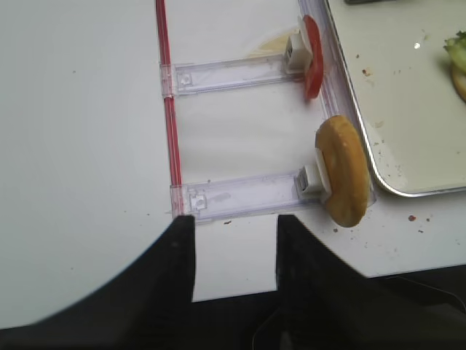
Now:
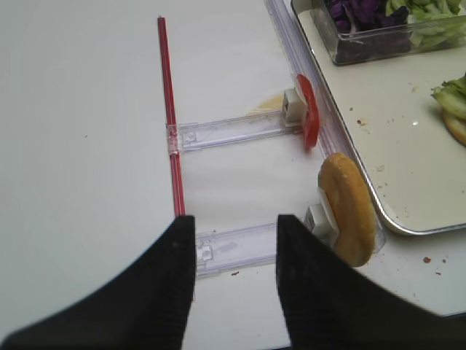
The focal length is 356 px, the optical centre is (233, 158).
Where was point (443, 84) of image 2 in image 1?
[458, 34]
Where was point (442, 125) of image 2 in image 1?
[449, 81]
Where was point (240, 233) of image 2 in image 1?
[234, 185]
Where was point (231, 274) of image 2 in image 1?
[224, 223]
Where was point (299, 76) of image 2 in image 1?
[306, 17]
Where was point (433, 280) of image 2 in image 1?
[416, 237]
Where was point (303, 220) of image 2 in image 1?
[297, 175]
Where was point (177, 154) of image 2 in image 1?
[171, 98]
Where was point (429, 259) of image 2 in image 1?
[415, 218]
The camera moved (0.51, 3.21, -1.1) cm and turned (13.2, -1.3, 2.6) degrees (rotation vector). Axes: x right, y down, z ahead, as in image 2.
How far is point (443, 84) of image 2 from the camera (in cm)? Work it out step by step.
Match in image 1: (458, 34)
Lens distortion: small
Without the rotation = (458, 34) rotated by (-13.2, 1.3, -2.6) degrees = (453, 110)
Parallax in y = 110 - 84 = 26 px
Pixels from centre = 110 - 158 = -48 px
Depth = (focal length · move down - pixels from centre · move ahead) / parallax = (356 · 3.21 - (-48) · (-1.1)) / 26 = (1142.76 - 52.8) / 26 = 1089.96 / 26 = 41.9 cm
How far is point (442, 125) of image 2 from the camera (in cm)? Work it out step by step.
Match in image 1: (449, 81)
Lens distortion: small
Without the rotation = (449, 81) rotated by (-13.2, 1.3, -2.6) degrees = (453, 154)
Parallax in y = 154 - 125 = 29 px
Pixels from centre = 154 - 158 = -4 px
Depth = (focal length · move down - pixels from centre · move ahead) / parallax = (356 · 3.21 - (-4) · (-1.1)) / 29 = (1142.76 - 4.4) / 29 = 1138.36 / 29 = 39.3 cm
